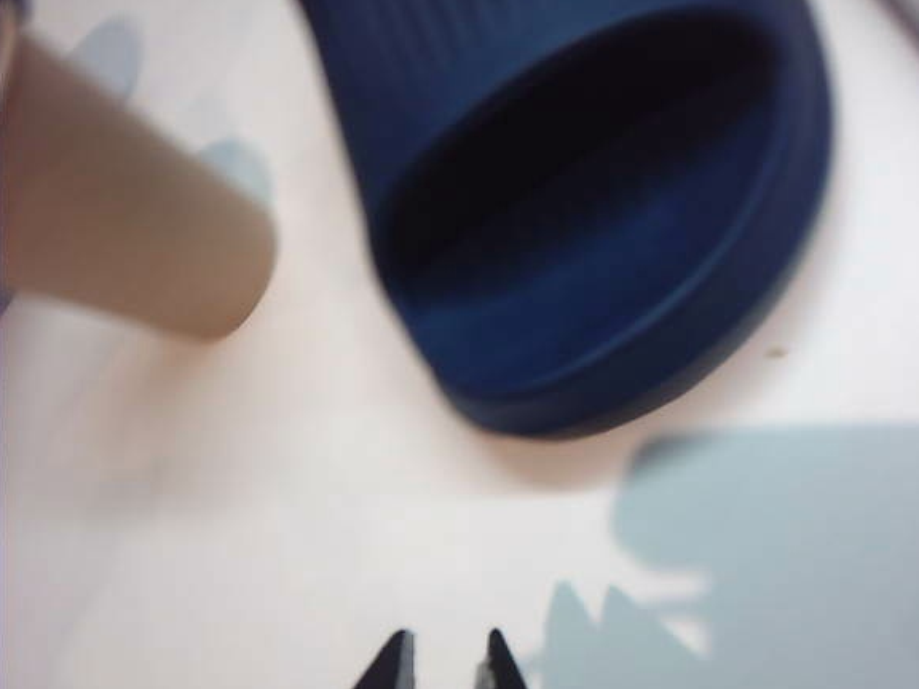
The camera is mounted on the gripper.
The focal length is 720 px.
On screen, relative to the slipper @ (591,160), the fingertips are lower.
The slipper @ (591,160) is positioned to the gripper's right.
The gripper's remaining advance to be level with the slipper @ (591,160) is 10.3cm.
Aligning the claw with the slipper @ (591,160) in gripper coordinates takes 2.4cm right and 3.5cm up.
